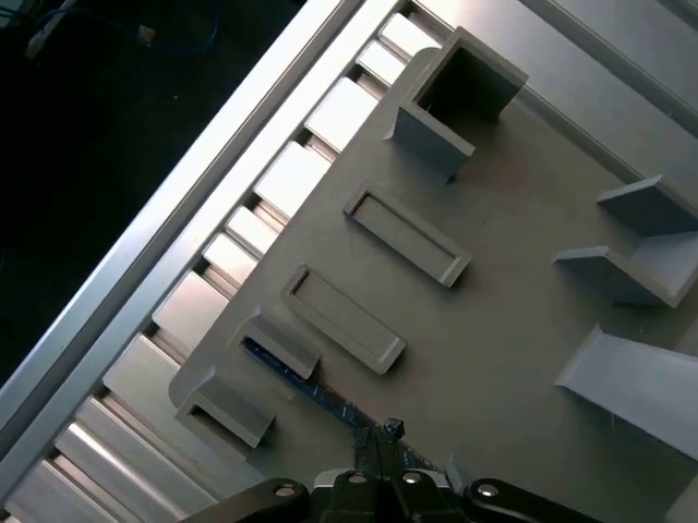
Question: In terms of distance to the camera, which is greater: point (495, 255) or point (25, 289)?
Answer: Point (25, 289)

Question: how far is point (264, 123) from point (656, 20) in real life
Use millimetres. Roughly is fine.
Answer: About 191 millimetres

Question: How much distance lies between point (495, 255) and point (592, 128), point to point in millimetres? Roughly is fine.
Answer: About 77 millimetres

